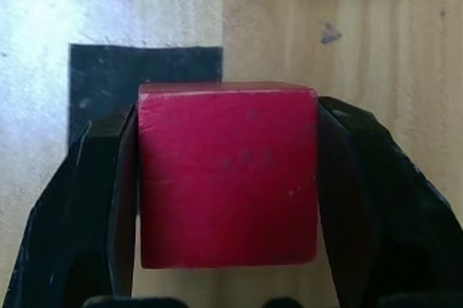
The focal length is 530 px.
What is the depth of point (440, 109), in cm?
16.5
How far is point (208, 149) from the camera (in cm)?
11.4
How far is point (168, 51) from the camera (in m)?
0.165
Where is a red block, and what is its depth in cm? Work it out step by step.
Position in the image: (227, 149)
Edge pixels: (228, 85), (228, 265)
Span in pixels = 265 - 85 = 180 px
Actual span ~ 4.0 cm
Depth = focal length * actual span / span in pixels = 530 * 4.0 / 180 = 11.8 cm
